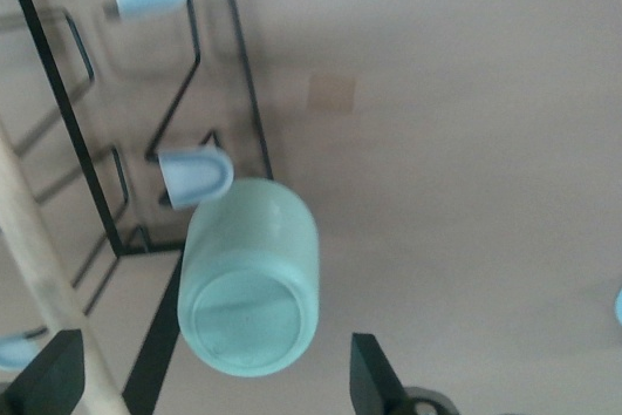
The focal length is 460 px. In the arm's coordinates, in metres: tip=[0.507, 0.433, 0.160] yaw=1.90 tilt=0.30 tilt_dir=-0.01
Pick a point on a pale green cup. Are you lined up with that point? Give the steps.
Pale green cup: pixel (250, 278)
Going straight down, the gripper lands at: (232, 290)
Offset right in the picture ≈ 0.007 m
Offset up in the picture ≈ 0.006 m
Picture right, in the arm's axes = (cos(yaw), sin(yaw)) = (cos(1.90), sin(1.90)) = (-0.323, 0.946)
Picture up, in the arm's axes = (-sin(yaw), cos(yaw)) = (-0.946, -0.323)
Move = offset right × picture right + offset up × picture up = 0.007 × (-0.323, 0.946) + 0.006 × (-0.946, -0.323) = (-0.008, 0.005) m
Goal = tip + move = (0.507, 0.433) + (-0.008, 0.005) = (0.499, 0.438) m
Distance to move = √((-0.008)² + 0.005²) = 0.009 m
Lined up (within 0.02 m)? 0.009 < 0.02, so yes
